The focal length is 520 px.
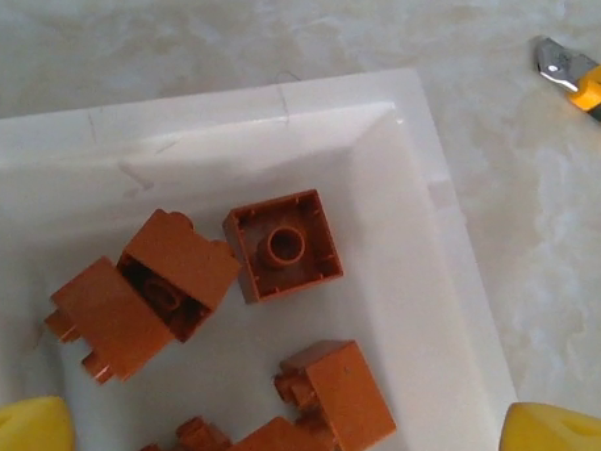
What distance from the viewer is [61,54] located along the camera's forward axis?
0.19m

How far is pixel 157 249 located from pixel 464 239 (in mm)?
86

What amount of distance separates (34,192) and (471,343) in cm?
11.0

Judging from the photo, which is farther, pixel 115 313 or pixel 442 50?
pixel 442 50

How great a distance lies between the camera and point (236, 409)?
179 mm

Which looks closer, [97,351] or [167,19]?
[97,351]

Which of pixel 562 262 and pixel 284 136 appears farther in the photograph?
pixel 562 262

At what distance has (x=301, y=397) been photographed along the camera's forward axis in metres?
0.16

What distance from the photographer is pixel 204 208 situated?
6.66 inches

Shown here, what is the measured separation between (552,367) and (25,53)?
0.807ft

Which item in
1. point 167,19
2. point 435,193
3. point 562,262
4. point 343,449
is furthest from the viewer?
point 562,262

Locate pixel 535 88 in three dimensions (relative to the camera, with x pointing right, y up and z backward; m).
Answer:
(0.112, 0.065, -0.252)

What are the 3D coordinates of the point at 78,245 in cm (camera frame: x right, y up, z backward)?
(-6.5, -0.6, -15.0)

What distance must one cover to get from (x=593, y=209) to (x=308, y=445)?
0.599 ft

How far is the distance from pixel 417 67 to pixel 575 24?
9.8 cm

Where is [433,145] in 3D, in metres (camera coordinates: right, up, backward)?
(0.034, 0.021, -0.135)

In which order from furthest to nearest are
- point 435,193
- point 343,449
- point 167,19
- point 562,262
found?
point 562,262, point 167,19, point 343,449, point 435,193

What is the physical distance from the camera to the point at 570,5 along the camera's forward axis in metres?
0.27

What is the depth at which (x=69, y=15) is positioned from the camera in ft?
0.64

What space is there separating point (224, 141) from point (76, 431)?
0.360ft

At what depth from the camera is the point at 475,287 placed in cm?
13.1

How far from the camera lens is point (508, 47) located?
0.25 meters

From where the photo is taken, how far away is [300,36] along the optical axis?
0.725 feet
